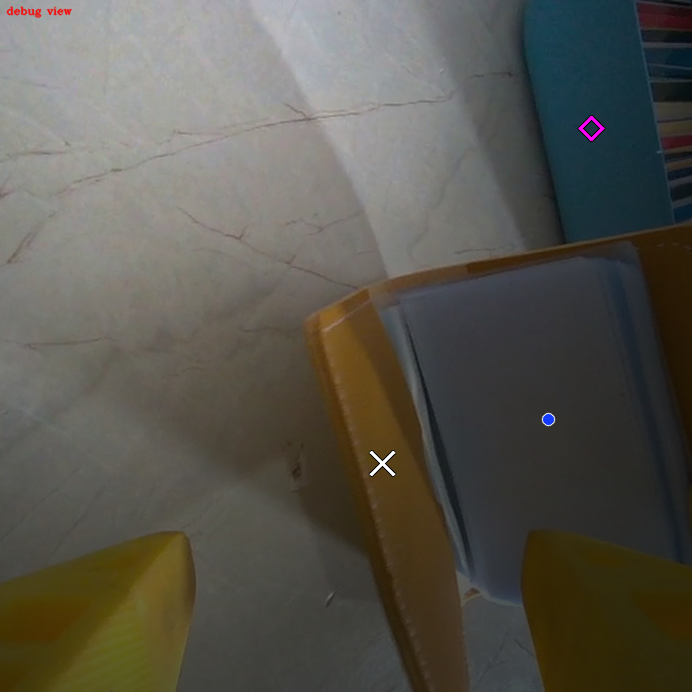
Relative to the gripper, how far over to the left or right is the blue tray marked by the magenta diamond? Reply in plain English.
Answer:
Measured left/right from the fingertips, the blue tray marked by the magenta diamond sits 3.2 inches to the right.
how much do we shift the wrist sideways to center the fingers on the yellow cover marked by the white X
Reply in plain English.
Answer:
For the fingers to line up with the yellow cover marked by the white X, the hand should shift 0.2 inches to the right.
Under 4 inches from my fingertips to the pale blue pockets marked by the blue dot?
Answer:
yep
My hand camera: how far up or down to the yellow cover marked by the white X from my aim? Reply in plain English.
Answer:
To bring the jaws onto the yellow cover marked by the white X vertically in the wrist view, the gripper should travel 0.2 inches up.
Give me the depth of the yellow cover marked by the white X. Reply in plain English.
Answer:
From the look of it, the yellow cover marked by the white X is 4.3 inches from the camera.
